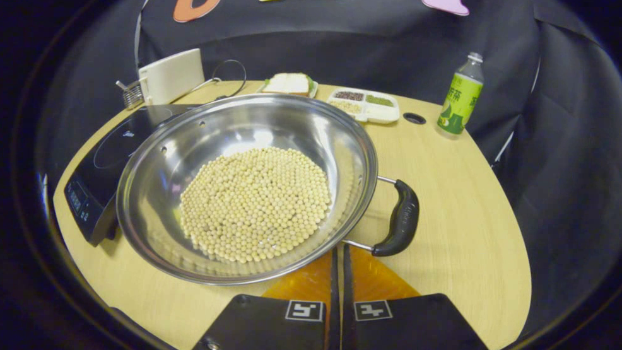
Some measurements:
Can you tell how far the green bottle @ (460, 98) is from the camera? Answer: About 11 inches
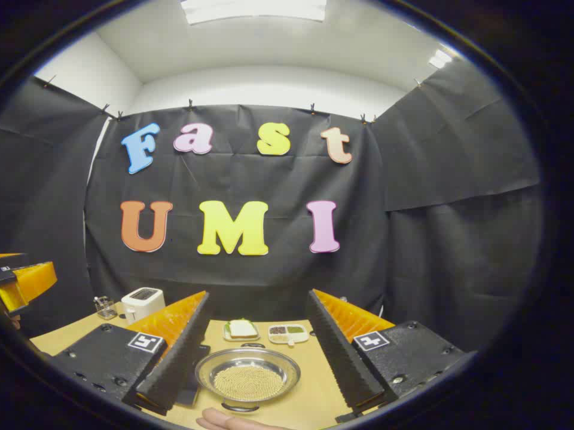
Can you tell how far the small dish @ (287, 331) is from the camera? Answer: About 26 inches
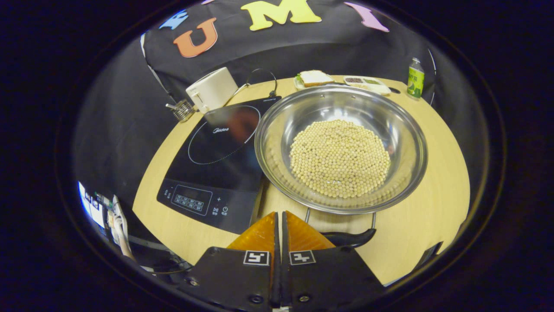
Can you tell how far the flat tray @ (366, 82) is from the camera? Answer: About 14 inches
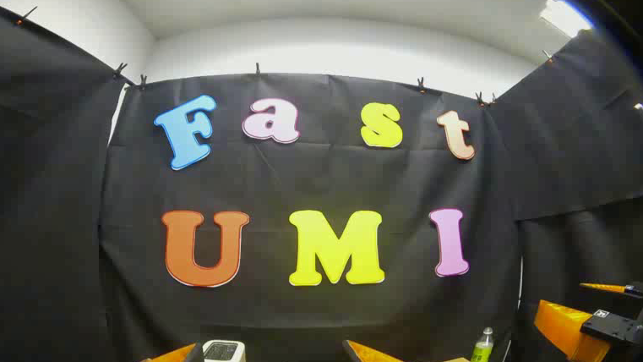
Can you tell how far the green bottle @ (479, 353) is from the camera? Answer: About 21 inches
